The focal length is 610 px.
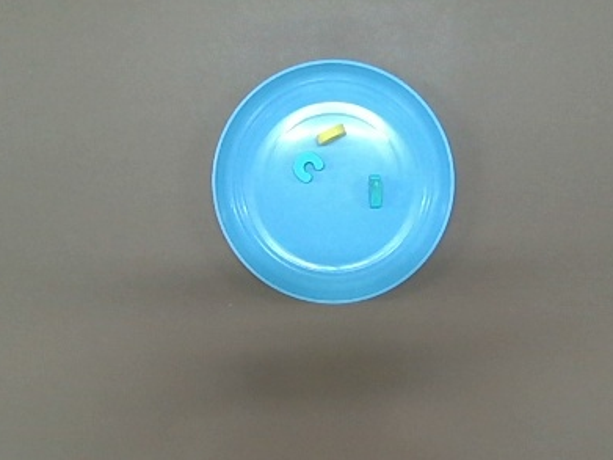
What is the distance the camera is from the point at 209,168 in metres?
0.53

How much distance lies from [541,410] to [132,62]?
0.47m

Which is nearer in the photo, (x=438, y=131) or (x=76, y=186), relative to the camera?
(x=438, y=131)

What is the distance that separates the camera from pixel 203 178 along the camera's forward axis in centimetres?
53.0

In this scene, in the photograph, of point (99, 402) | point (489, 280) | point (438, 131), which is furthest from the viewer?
point (99, 402)

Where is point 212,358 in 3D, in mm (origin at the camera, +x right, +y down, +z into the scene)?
(-86, 118, 553)

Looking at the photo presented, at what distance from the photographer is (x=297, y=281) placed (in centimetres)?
52.3

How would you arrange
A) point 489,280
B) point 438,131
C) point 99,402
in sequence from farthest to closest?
point 99,402 > point 489,280 > point 438,131

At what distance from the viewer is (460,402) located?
0.55 metres

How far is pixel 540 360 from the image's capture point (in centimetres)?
53.9

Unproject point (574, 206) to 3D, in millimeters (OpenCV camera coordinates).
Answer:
(231, -20, 518)

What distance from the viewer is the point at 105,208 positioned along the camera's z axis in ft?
1.76

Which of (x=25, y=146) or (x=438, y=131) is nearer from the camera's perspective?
(x=438, y=131)

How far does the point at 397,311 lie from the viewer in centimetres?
53.9

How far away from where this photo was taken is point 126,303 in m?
0.55

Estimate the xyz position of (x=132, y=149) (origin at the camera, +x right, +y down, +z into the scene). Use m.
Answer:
(-0.148, -0.067, 0.529)

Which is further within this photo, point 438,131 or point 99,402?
point 99,402

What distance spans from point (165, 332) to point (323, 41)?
28.7cm

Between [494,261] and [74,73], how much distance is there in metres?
0.39

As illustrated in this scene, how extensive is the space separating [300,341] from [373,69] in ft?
0.79

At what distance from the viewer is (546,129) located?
1.675ft

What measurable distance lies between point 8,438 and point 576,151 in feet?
1.91

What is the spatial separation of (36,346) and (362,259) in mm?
311
